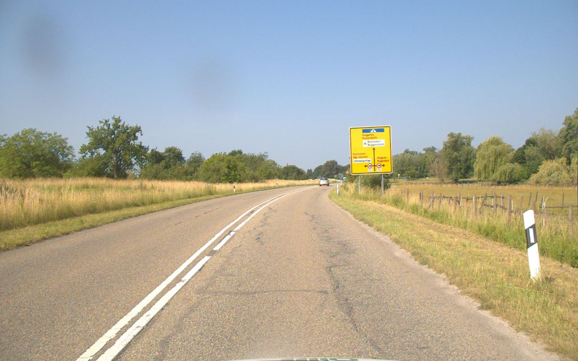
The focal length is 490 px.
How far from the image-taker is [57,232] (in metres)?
12.8

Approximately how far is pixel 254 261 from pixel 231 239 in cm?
317

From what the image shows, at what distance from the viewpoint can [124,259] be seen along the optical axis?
8.99 metres

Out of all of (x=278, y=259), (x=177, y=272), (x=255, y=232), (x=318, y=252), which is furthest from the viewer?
(x=255, y=232)

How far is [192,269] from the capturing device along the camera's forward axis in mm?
8104

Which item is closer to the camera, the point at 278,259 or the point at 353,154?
the point at 278,259

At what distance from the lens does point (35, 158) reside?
2706 inches

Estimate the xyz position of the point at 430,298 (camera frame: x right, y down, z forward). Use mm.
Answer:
(1729, 1469, 6169)

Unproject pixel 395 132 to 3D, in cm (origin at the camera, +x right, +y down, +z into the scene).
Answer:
(760, -319, 3640)

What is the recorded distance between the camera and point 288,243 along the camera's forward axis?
36.3 feet

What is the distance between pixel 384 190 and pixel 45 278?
3403 centimetres

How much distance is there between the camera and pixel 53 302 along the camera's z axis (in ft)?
19.4

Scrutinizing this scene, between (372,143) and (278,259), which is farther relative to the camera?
(372,143)

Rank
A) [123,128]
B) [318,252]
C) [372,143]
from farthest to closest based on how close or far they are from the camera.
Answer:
1. [123,128]
2. [372,143]
3. [318,252]

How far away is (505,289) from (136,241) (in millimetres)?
8395

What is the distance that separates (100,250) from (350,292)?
5.93 meters

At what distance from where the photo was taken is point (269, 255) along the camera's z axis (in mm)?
9588

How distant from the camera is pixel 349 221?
16413 millimetres

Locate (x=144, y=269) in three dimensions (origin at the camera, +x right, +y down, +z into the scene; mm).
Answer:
(-2496, 1460, 8143)

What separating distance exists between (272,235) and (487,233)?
25.6 feet

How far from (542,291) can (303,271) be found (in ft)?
11.4

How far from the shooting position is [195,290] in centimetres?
660

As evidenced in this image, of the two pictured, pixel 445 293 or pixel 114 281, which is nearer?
pixel 445 293
